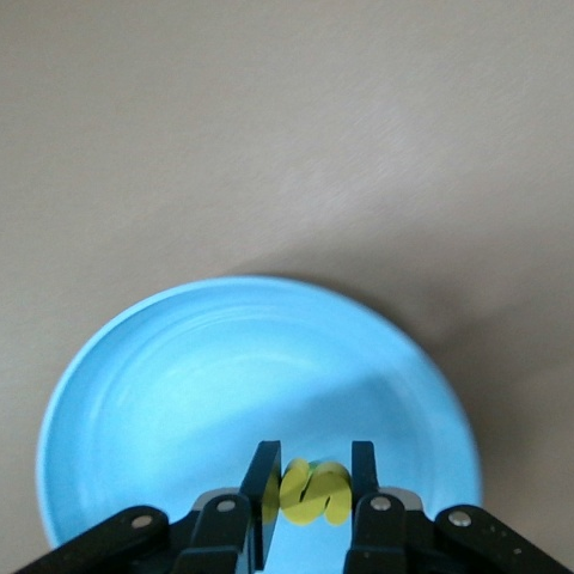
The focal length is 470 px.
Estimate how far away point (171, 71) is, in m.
0.205
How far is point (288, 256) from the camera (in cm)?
21.4
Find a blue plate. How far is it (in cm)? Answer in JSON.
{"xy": [215, 367], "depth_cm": 21.6}
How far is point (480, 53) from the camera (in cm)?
19.7
